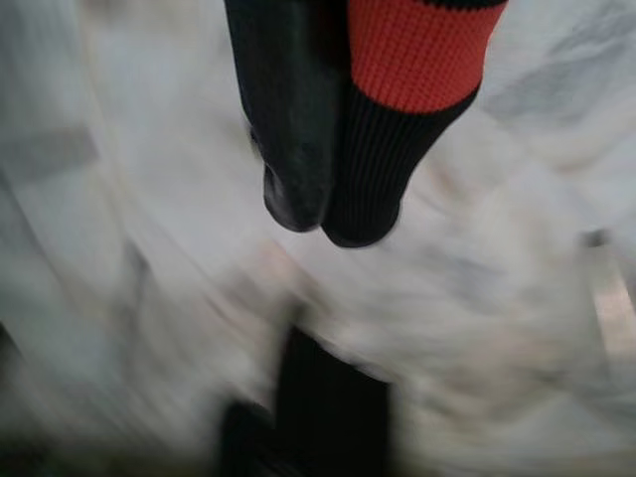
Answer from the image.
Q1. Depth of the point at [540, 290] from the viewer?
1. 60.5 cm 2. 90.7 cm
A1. 2

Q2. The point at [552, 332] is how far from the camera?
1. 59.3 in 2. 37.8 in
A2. 2

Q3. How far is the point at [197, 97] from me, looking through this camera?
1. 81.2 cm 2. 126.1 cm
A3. 1

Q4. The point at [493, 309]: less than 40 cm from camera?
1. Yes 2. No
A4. 2

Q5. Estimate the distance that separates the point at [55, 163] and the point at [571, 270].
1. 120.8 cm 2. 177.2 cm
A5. 1

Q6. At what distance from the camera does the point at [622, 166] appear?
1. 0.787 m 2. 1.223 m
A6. 1

